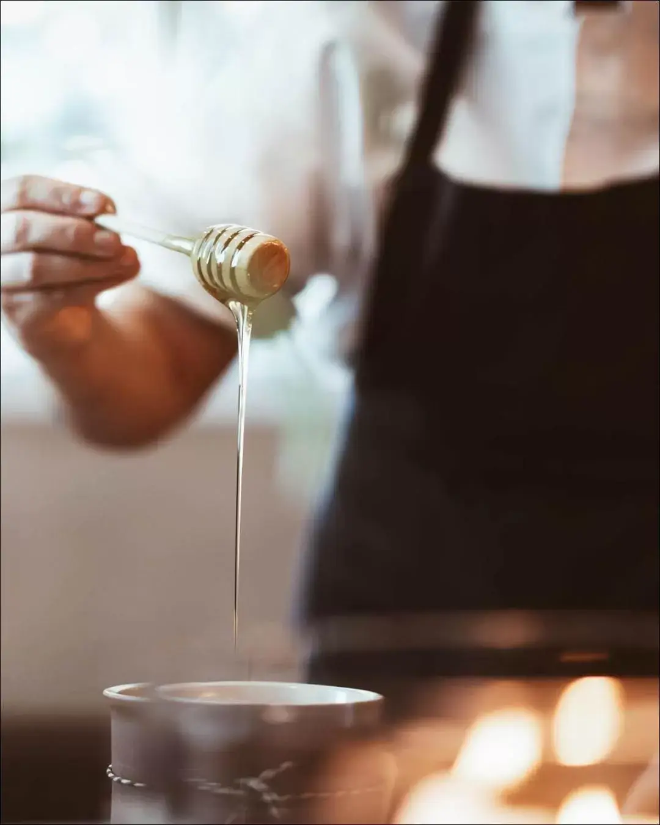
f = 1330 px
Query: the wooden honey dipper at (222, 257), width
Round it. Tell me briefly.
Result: My estimate is 3 centimeters.
